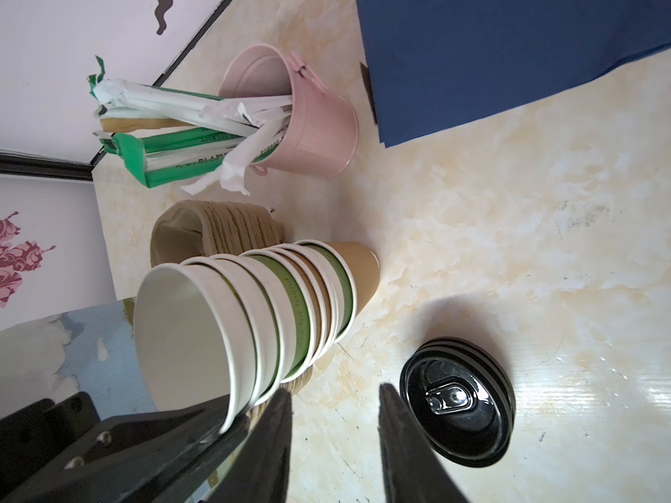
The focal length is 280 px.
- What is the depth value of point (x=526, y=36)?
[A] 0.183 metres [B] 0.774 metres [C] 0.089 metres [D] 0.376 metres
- [A]
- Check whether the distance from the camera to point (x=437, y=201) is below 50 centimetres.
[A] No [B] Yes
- [B]
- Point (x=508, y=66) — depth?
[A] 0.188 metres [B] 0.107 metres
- [A]
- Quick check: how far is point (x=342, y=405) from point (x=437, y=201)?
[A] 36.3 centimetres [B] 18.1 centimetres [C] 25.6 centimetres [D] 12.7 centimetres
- [C]
